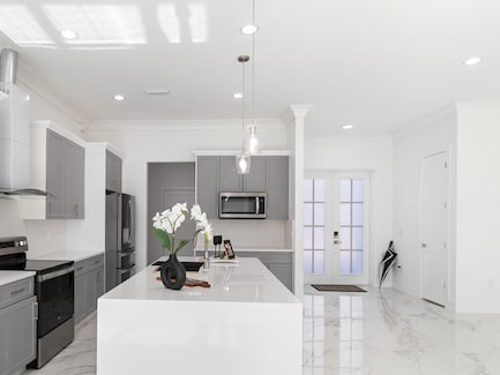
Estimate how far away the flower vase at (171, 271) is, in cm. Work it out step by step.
Opposite edges: (173, 253), (173, 290)
Physical size ≈ 21.5 cm
Size in the image = 290 - 253 = 37 px
Focal length ≈ 380 px
Depth = focal length · physical size / size in the image = 380 · 21.5 / 37 = 220.8 cm
